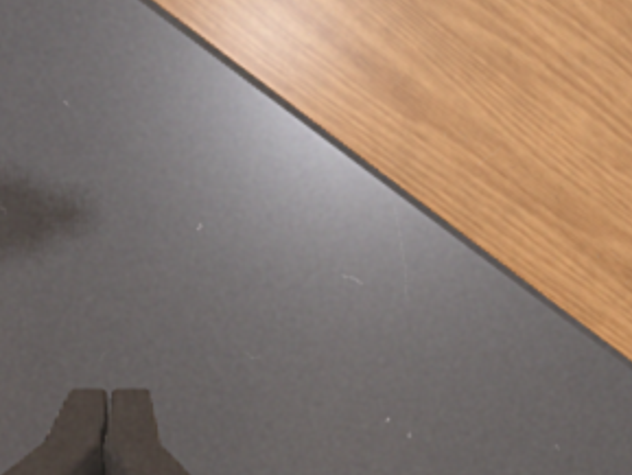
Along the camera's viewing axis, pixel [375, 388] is 10 inches out.
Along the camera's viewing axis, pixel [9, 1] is 8 inches out.
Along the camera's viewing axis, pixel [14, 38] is 8 inches out.
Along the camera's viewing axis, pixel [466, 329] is 10 inches out.
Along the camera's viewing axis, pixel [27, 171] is 9 inches out.
